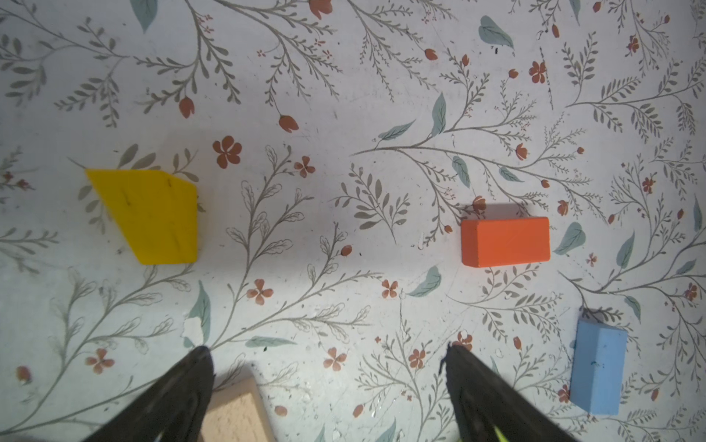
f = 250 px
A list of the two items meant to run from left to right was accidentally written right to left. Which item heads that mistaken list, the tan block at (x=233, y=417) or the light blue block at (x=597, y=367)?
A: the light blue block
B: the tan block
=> A
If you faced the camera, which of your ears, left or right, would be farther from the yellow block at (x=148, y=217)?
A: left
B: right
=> A
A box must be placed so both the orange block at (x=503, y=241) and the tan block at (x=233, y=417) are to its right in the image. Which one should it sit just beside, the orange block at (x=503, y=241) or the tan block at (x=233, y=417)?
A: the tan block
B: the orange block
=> A
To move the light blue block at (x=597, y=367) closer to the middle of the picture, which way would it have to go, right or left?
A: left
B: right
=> A
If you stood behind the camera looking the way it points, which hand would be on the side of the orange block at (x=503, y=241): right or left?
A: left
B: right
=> B
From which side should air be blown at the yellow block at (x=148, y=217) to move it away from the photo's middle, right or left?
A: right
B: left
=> A
